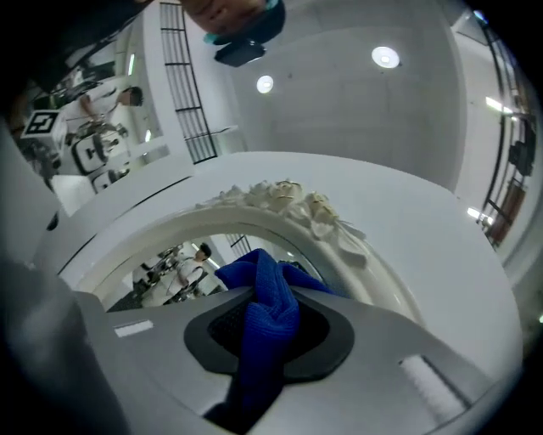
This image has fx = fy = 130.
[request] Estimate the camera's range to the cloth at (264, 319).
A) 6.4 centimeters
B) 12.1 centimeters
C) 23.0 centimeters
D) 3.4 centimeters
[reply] A
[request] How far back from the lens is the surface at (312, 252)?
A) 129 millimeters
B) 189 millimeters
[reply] A
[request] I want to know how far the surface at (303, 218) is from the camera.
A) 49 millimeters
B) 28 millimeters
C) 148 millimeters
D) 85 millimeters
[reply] C
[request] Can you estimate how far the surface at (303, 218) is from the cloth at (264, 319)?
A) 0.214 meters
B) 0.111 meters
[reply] B
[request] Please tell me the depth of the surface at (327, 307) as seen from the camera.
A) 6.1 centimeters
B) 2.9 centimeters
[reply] A
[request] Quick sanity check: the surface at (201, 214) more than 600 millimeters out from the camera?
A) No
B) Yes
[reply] A
